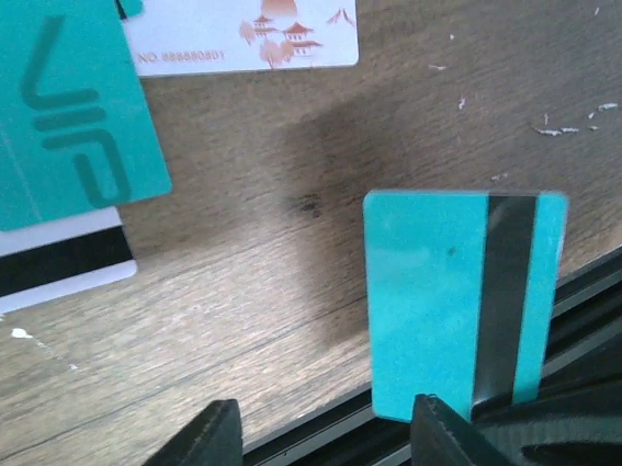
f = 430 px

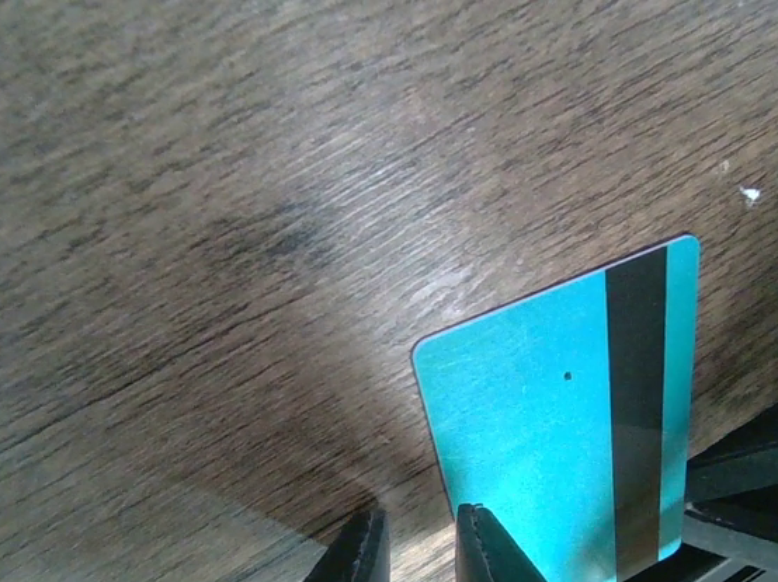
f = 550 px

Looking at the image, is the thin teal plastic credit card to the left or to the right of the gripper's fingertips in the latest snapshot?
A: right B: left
A
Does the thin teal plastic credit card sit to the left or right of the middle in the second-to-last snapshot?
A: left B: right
A
